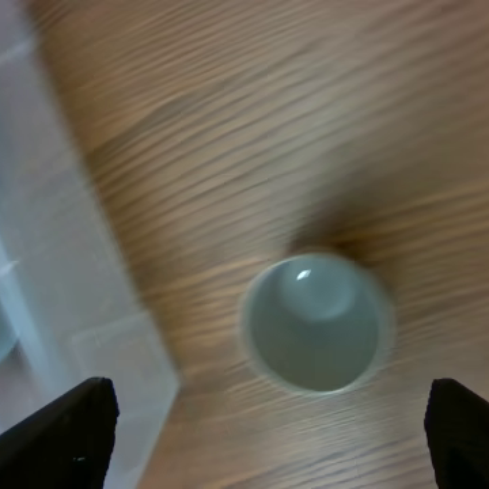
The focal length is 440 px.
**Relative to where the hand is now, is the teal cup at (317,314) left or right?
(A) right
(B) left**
(A) right

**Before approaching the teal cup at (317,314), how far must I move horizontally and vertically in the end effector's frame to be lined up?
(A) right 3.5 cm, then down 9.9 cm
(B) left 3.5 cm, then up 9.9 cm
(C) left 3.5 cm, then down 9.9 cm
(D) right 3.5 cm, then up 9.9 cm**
(A) right 3.5 cm, then down 9.9 cm

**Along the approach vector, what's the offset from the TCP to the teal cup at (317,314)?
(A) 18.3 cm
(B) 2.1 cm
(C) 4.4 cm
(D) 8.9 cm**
(A) 18.3 cm

